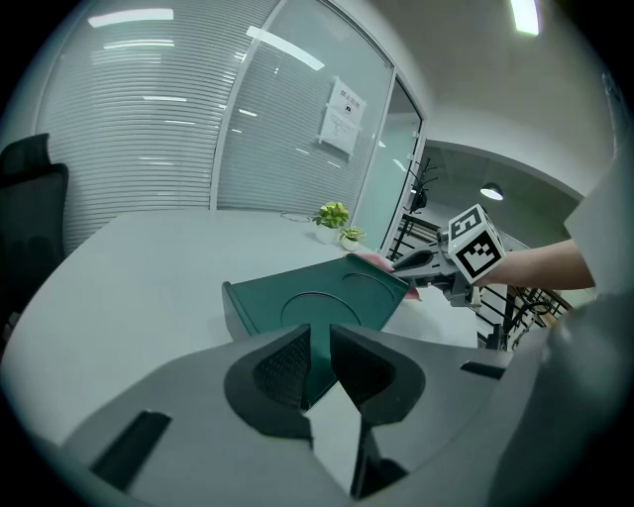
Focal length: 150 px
- Distance of the box at 317,302 from camera < 30cm? Write 1 for yes and 0 for no.
= 1
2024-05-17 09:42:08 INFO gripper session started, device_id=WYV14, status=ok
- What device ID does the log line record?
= WYV14
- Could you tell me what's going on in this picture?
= A gripper's black jaws reach toward a dark green box-like object on a white table, while a person's arm with another gripper bearing a patterned cube holds its far side in an office.
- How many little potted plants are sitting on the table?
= Two
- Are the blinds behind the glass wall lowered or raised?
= Lowered
